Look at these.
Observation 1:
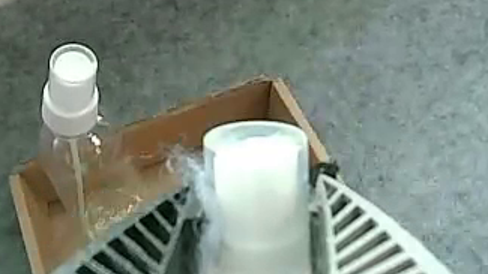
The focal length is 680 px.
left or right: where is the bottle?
Left.

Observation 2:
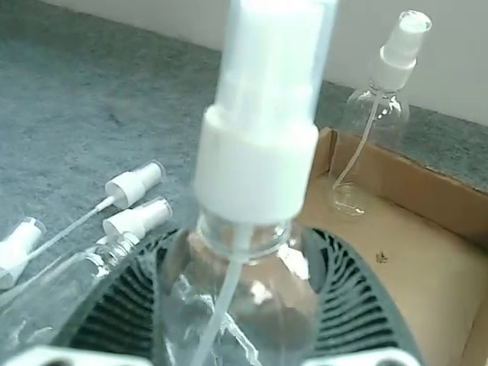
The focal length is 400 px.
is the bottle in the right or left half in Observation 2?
Right.

